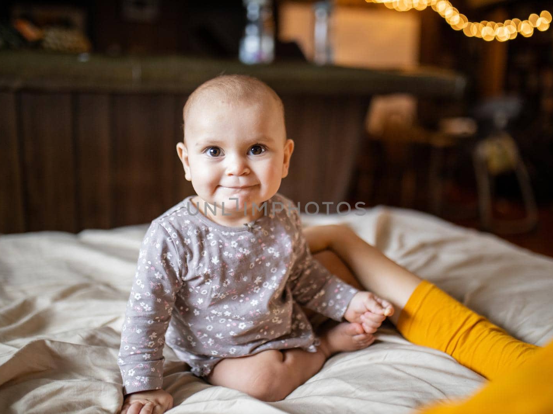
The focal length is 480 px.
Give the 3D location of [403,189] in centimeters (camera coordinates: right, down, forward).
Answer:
(118, -16, 441)

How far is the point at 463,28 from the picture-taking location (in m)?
5.55

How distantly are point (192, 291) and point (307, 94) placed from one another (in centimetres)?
165

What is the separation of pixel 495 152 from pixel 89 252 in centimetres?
371

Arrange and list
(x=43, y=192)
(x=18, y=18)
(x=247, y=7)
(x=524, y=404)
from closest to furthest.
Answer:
(x=524, y=404) → (x=43, y=192) → (x=18, y=18) → (x=247, y=7)

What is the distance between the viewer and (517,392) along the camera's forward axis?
33 cm

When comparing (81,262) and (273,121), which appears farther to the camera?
(81,262)

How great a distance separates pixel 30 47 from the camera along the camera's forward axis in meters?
2.07

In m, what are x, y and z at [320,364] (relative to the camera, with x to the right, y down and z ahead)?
(0.08, 0.28, 0.85)

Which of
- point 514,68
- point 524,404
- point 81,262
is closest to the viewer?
point 524,404

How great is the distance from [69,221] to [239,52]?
215cm

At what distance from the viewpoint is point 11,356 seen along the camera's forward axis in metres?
0.70

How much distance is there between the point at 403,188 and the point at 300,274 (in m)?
3.72

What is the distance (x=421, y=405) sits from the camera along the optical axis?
65 cm

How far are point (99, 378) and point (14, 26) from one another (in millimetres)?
1975

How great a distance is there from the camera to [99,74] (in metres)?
1.85

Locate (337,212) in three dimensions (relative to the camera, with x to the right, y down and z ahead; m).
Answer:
(0.31, 0.03, 2.47)

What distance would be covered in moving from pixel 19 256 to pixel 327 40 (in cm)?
247

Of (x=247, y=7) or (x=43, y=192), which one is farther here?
(x=247, y=7)

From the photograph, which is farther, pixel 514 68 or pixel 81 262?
pixel 514 68

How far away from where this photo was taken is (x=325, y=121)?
95.8 inches

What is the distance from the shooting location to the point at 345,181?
8.37 ft

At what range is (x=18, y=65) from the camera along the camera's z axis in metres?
1.74
